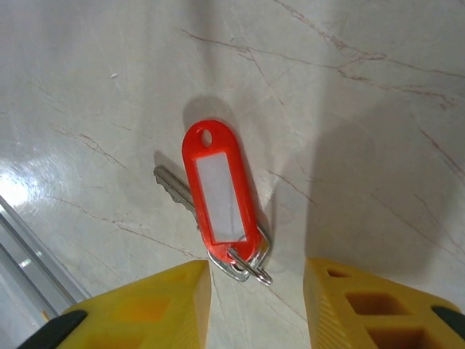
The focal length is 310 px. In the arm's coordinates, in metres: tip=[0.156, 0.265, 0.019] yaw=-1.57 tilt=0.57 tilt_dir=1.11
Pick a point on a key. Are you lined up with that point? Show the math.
Key: pixel (177, 189)
Spot straight below the gripper: (273, 259)
Gap right in the image ≈ -0.039 m
Gap up in the image ≈ 0.019 m
Image right, in the arm's axes = (cos(yaw), sin(yaw)) = (cos(-1.57), sin(-1.57)) = (0.001, -1.000)
Image up, in the arm's axes = (-sin(yaw), cos(yaw)) = (1.000, 0.001)
Move = gap right · image right + gap up · image up = -0.039 · (0.001, -1.000) + 0.019 · (1.000, 0.001) = (0.019, 0.039) m
Goal = tip + move = (0.156, 0.265) + (0.019, 0.039) = (0.175, 0.304) m
Distance to move = √(0.019² + 0.039²) = 0.043 m
Lined up (within 0.02 m)? 0.043 ≥ 0.02, so no
